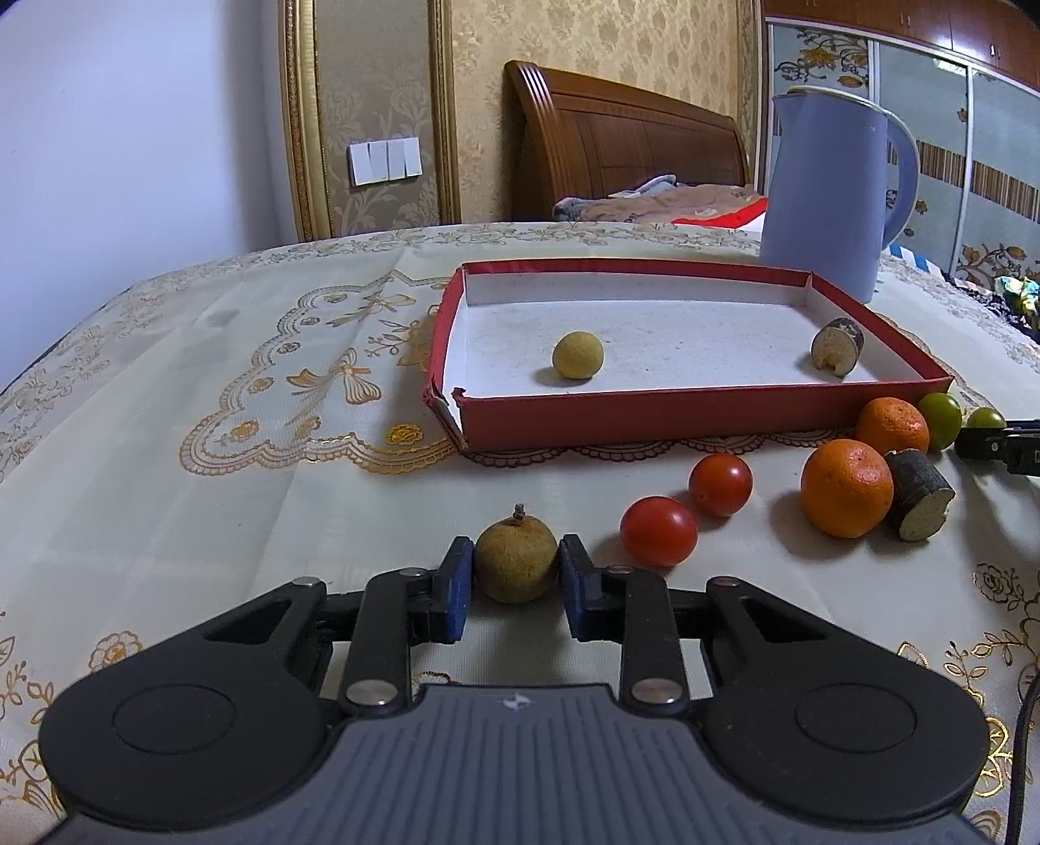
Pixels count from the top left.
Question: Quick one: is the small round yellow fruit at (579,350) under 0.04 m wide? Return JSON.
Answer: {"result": true}

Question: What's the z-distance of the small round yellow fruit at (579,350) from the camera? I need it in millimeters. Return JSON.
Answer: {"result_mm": 261}

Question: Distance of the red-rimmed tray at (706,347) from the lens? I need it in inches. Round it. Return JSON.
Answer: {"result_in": 12}

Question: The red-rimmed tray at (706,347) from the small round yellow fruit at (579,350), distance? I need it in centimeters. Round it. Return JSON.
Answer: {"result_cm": 10}

